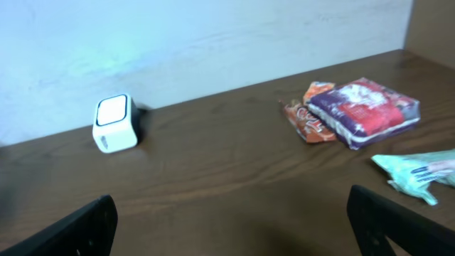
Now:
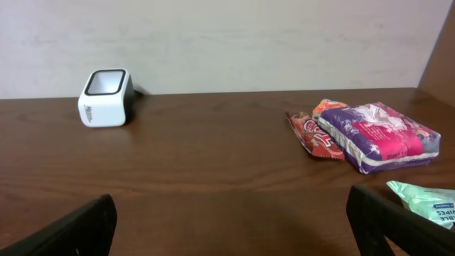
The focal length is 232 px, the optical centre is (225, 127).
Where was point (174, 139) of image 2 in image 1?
[183, 149]
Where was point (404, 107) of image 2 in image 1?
[391, 73]
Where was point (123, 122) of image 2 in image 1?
[135, 143]
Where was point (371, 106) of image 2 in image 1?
[353, 86]
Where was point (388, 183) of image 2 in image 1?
[373, 158]
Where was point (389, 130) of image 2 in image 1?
[370, 107]
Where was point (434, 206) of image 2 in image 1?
[411, 172]
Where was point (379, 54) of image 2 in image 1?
[359, 25]
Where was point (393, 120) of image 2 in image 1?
[374, 96]
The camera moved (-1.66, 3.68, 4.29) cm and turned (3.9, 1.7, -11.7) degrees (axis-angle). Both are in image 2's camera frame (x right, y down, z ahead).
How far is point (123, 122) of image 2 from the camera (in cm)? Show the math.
In image 1: (135, 143)
Lens distortion: small
With the camera's turn undone = (135, 143) rotated by (-3.9, -1.7, 11.7) degrees = (124, 139)
Shift in y = 139 - 122 = 17 px
Pixels from centre = 139 - 127 = 12 px
Depth = (focal length * move down - pixels from centre * move ahead) / shift = (232 * 3.68 - 12 * 4.29) / 17 = (853.76 - 51.48) / 17 = 802.28 / 17 = 47.2 cm
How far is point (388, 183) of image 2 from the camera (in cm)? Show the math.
In image 1: (373, 158)
Lens distortion: small
With the camera's turn undone = (373, 158) rotated by (-3.9, -1.7, 11.7) degrees = (355, 202)
Shift in x = 355 - 388 = -33 px
Pixels from centre = 355 - 225 = 130 px
Depth = (focal length * move right - pixels from centre * move ahead) / shift = (232 * (-1.66) - 130 * 4.29) / (-33) = (-385.12 - 557.7) / (-33) = -942.82 / (-33) = 28.6 cm
